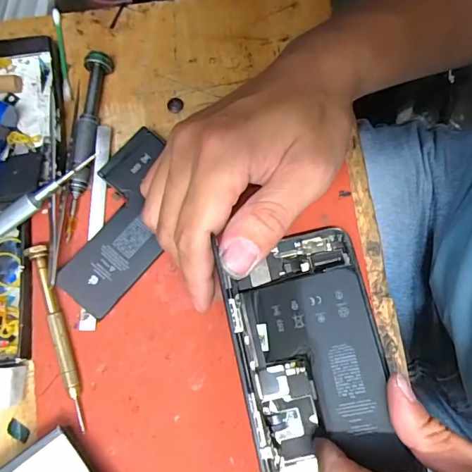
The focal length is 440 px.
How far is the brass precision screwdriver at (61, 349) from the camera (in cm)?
25.5
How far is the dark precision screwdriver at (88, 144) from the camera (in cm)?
28.0
